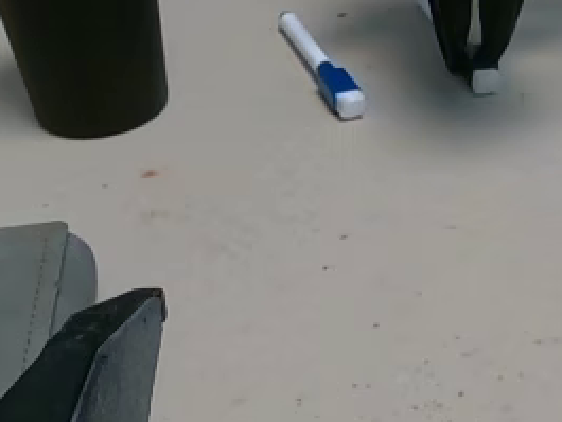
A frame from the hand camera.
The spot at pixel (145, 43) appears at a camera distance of 35.1 cm.
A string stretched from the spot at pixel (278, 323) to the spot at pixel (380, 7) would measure 24.7 cm.
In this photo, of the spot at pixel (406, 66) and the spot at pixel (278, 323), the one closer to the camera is the spot at pixel (278, 323).
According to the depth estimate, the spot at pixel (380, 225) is 28.9 cm from the camera.
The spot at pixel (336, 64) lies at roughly 39.6 cm from the camera.
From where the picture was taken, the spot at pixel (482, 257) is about 27.0 cm away.
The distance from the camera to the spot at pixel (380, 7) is 44.8 cm.
